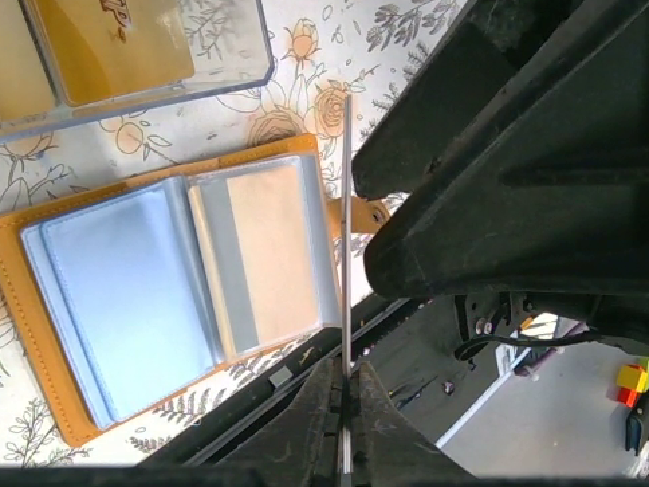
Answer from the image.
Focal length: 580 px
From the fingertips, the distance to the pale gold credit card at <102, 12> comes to 166 millimetres.
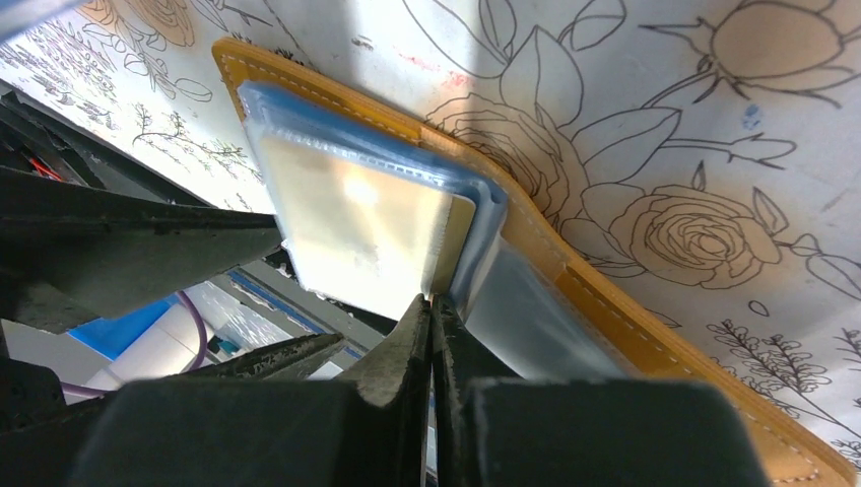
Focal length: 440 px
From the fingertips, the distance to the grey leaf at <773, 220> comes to 99 millimetres.
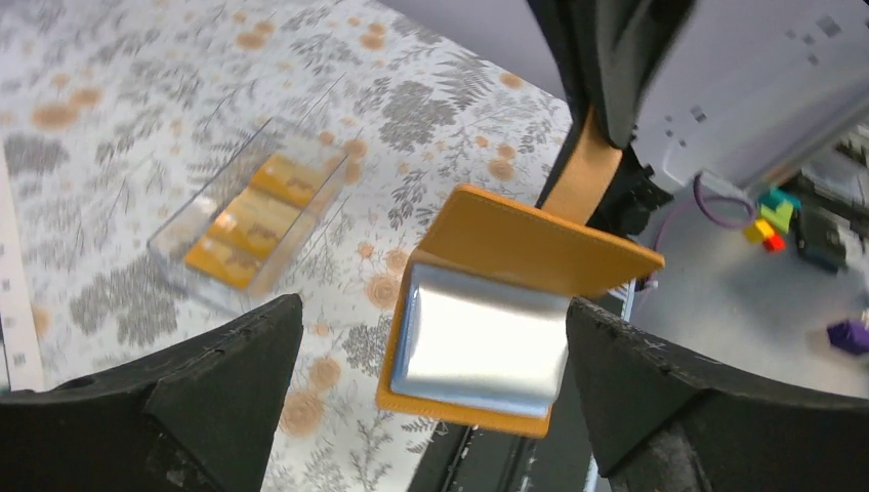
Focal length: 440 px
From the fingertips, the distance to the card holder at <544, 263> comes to 83 millimetres.
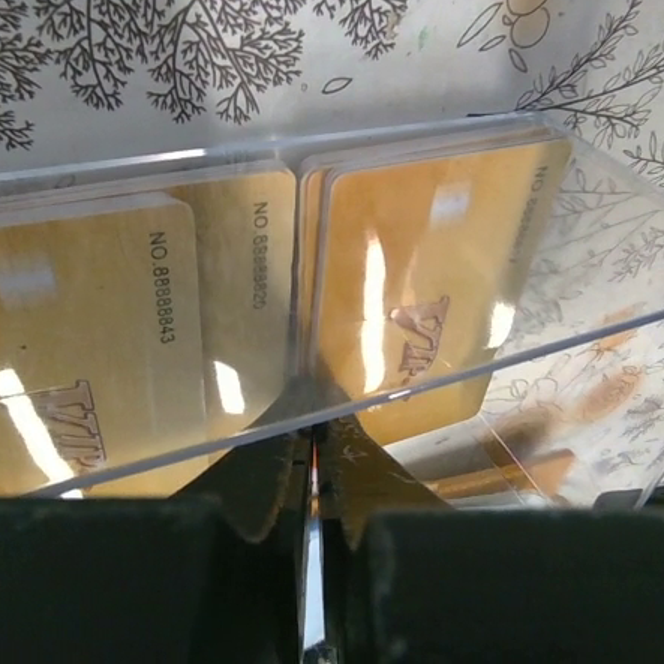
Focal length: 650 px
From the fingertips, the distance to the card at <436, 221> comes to 48 millimetres.
